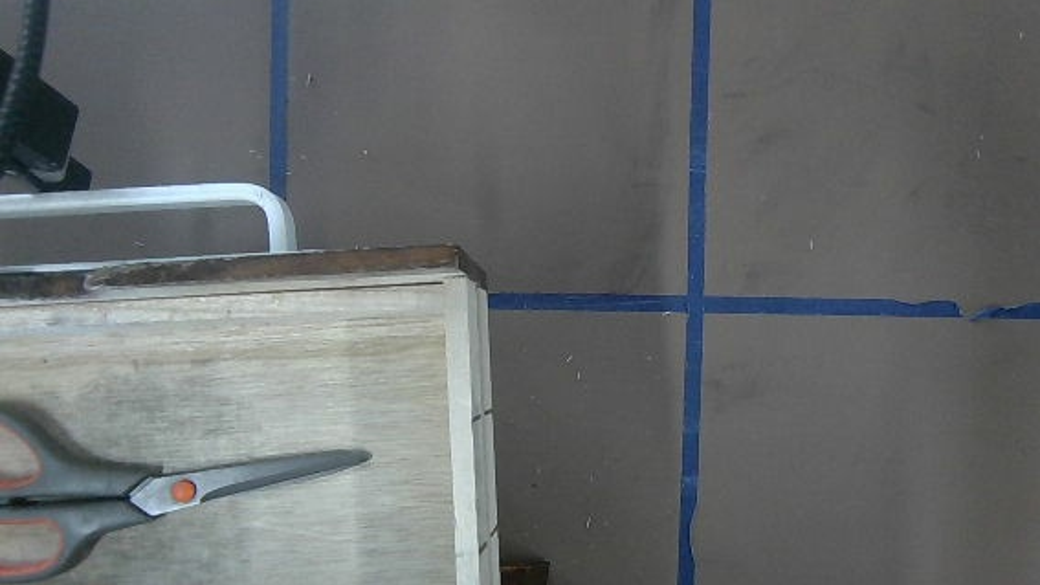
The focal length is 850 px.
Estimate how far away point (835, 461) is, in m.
0.50
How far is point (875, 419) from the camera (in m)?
0.50
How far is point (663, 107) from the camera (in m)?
0.49
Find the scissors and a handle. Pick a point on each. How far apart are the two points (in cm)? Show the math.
Scissors: at (66, 497), depth: about 37.8 cm
Handle: at (46, 540), depth: about 38.1 cm
Gap across the image: about 2.3 cm
Depth gap = 38.1 - 37.8 = 0.3 cm
Distance = sqrt(gap across the image^2 + depth gap^2) = sqrt(2.3^2 + 0.3^2) = 2.3 cm
